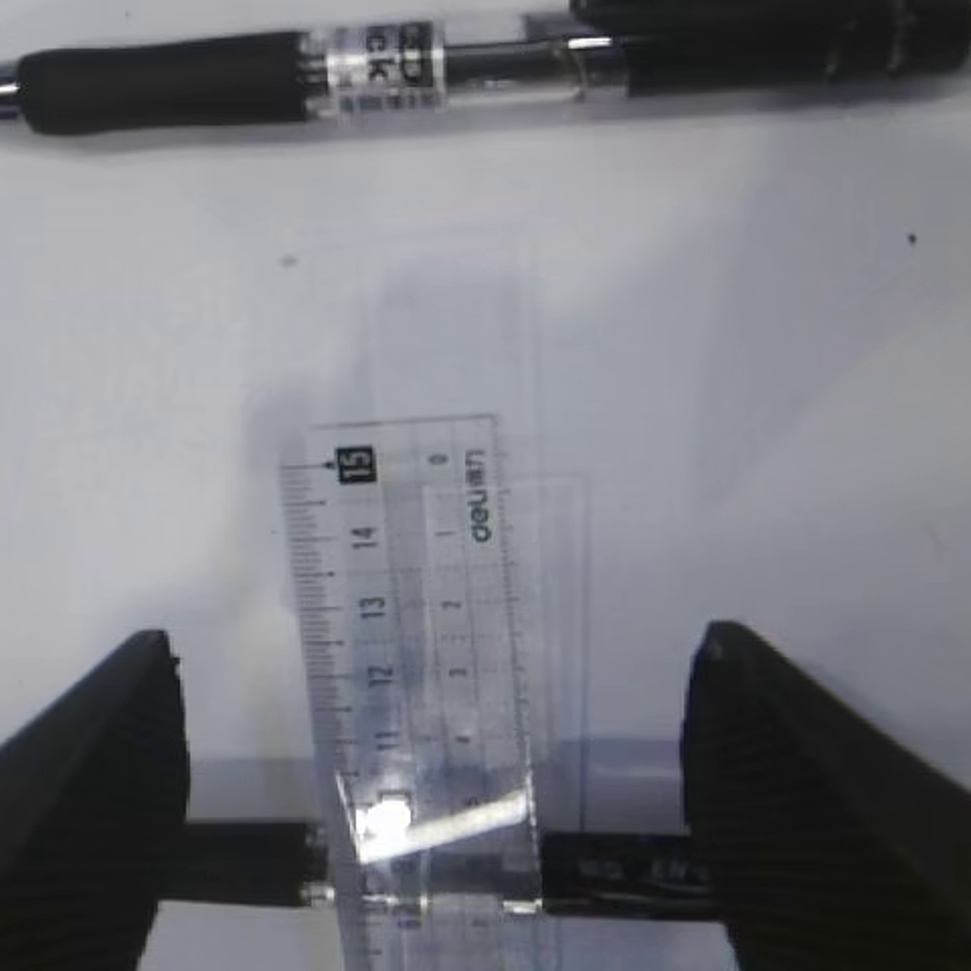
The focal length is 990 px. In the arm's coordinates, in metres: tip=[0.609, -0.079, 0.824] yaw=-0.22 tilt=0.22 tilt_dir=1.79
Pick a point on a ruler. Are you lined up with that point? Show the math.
Ruler: at (403, 565)
Going straight down, the gripper lands at: (432, 621)
Gap right in the picture ≈ -0.004 m
Gap up in the picture ≈ 0.008 m
Picture right, in the arm's axes = (cos(yaw), sin(yaw)) = (cos(-0.22), sin(-0.22)) = (0.976, -0.218)
Picture up, in the arm's axes = (-sin(yaw), cos(yaw)) = (0.218, 0.976)
Move = gap right × picture right + gap up × picture up = -0.004 × (0.976, -0.218) + 0.008 × (0.218, 0.976) = (-0.002, 0.009) m
Goal = tip + move = (0.609, -0.079) + (-0.002, 0.009) = (0.607, -0.070) m
Length of the move = √((-0.002)² + 0.009²) = 0.009 m
Lined up (within 0.02 m)? 0.009 < 0.02, so yes
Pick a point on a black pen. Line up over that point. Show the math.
Black pen: at (620, 49)
Going straight down, the gripper lands at: (432, 621)
Gap right in the picture ≈ 0.022 m
Gap up in the picture ≈ 0.074 m
Picture right, in the arm's axes = (cos(yaw), sin(yaw)) = (cos(-0.22), sin(-0.22)) = (0.976, -0.218)
Picture up, in the arm's axes = (-sin(yaw), cos(yaw)) = (0.218, 0.976)
Move = gap right × picture right + gap up × picture up = 0.022 × (0.976, -0.218) + 0.074 × (0.218, 0.976) = (0.038, 0.067) m
Goal = tip + move = (0.609, -0.079) + (0.038, 0.067) = (0.647, -0.012) m
Length of the move = √(0.038² + 0.067²) = 0.077 m
Lined up before the move (within 0.02 m)? 0.077 ≥ 0.02, so no
